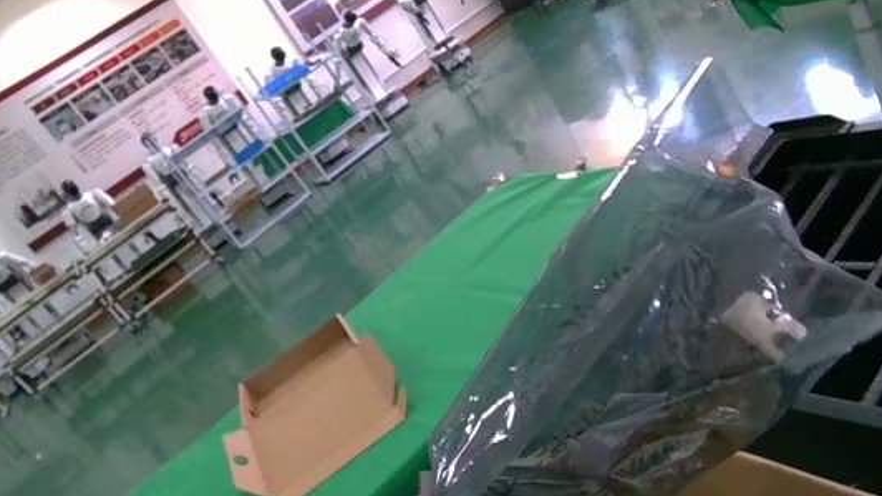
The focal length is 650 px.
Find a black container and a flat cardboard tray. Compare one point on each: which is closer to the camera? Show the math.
Black container: pixel (867, 184), depth ≈ 55.5 cm
Flat cardboard tray: pixel (312, 417), depth ≈ 107.0 cm
Comparison: 55.5 < 107.0
Answer: black container
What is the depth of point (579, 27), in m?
6.75
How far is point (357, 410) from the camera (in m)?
1.02
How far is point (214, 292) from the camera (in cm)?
620.4
